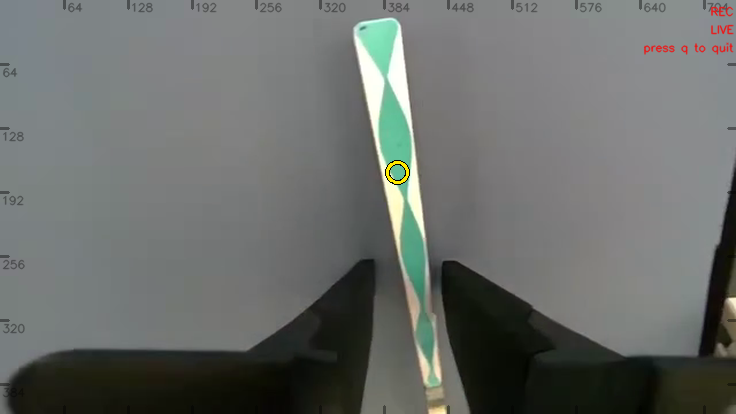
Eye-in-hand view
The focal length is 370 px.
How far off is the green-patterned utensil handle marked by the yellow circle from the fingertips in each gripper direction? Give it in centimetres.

Left: 0.4 cm; up: 3.5 cm; back: 1.5 cm

